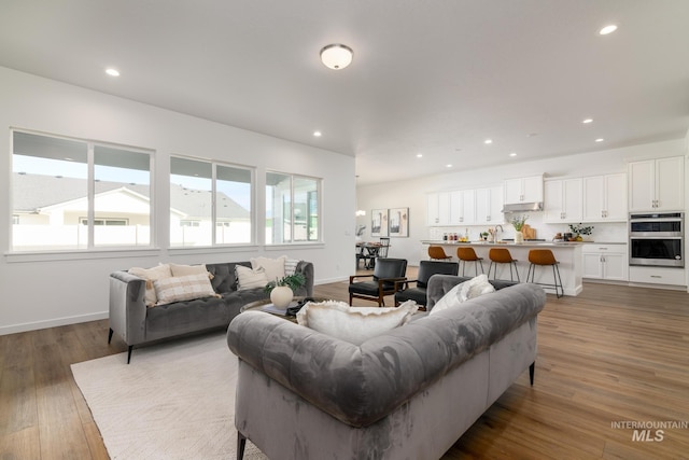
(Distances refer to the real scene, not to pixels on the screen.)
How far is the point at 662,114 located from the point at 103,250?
8.28 m

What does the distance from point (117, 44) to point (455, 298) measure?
373 cm

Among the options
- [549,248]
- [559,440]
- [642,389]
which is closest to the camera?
[559,440]

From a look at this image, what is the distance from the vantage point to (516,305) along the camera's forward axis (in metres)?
1.86

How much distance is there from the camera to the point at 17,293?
3.53 m

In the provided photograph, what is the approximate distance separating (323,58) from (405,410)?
305 centimetres

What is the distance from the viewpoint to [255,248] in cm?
559

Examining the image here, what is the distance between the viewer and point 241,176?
221 inches

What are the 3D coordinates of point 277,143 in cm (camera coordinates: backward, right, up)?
(-596, -128, 164)

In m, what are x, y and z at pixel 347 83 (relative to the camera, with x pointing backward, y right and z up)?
(-3.72, 0.03, 1.74)

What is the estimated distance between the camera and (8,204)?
11.5 ft

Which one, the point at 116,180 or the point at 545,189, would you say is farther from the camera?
the point at 545,189

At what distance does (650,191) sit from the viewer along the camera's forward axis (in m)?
6.09

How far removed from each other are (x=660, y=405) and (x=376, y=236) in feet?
30.5

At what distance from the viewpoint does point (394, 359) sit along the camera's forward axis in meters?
1.04

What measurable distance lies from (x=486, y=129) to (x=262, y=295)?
460cm

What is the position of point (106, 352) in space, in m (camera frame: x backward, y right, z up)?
(-2.96, -2.26, -1.16)

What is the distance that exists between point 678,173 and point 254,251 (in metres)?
7.97

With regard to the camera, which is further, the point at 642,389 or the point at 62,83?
the point at 62,83

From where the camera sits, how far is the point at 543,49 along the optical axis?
301 cm

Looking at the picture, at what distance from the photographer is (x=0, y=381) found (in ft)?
7.80

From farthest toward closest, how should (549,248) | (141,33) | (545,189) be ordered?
(545,189), (549,248), (141,33)

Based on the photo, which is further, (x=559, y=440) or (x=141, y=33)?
(x=141, y=33)
